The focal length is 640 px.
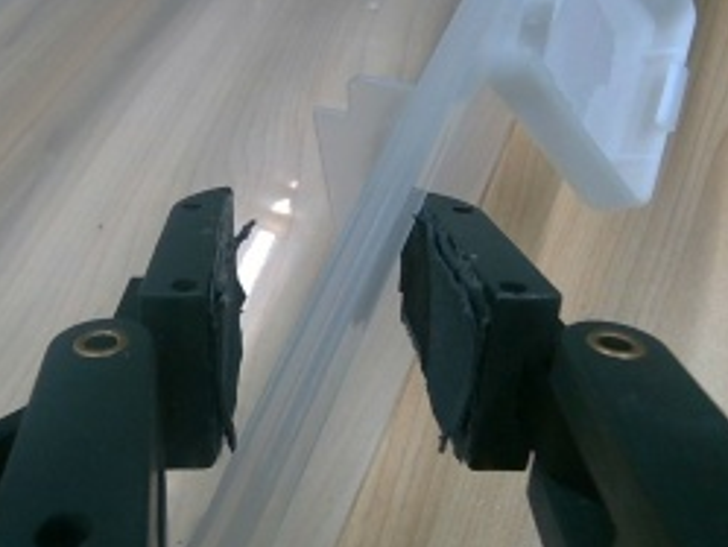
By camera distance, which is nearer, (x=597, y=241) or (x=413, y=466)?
(x=413, y=466)

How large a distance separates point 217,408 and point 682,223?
0.554ft

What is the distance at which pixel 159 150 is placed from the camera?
0.23 m

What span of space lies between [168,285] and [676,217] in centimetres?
17.2

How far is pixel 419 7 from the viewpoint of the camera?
0.863 feet

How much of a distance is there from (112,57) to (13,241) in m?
0.10

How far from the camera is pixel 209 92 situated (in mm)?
244

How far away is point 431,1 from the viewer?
0.869 feet

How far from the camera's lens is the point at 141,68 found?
254 mm

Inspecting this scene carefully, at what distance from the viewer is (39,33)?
27.1cm

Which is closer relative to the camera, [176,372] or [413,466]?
[176,372]

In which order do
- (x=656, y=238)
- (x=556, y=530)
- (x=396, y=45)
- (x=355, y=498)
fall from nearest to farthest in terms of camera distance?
(x=556, y=530)
(x=355, y=498)
(x=656, y=238)
(x=396, y=45)

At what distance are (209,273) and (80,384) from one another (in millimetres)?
24

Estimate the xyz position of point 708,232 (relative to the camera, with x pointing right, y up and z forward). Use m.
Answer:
(0.100, 0.012, 0.201)

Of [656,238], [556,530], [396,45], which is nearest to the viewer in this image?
[556,530]

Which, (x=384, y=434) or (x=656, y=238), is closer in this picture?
(x=384, y=434)

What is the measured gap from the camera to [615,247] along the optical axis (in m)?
0.20

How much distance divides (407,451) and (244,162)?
0.380 feet

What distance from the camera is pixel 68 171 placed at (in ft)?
0.74

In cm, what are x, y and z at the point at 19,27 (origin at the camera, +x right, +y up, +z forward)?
(-16.1, 11.5, 27.5)

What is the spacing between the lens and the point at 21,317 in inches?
7.66

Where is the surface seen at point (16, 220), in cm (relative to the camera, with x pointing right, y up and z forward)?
(-12.6, 1.9, 21.5)
